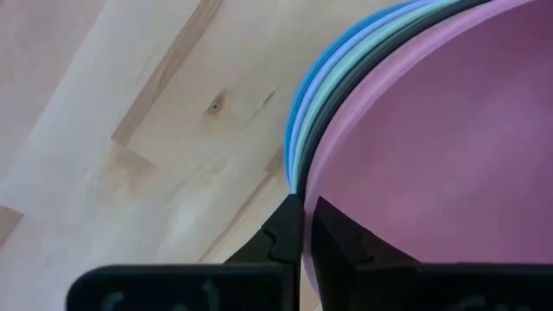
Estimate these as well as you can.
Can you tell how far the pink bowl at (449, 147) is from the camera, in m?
0.134 meters from the camera.

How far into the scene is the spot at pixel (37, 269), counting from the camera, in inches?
The camera is 9.7 inches from the spot at pixel (37, 269).

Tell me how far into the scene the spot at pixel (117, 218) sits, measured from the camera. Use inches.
Close to 9.3 inches.

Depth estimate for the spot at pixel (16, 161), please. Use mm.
About 207 millimeters.

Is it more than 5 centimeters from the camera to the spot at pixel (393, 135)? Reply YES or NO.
YES

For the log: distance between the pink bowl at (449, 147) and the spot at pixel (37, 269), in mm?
I get 333 millimeters.

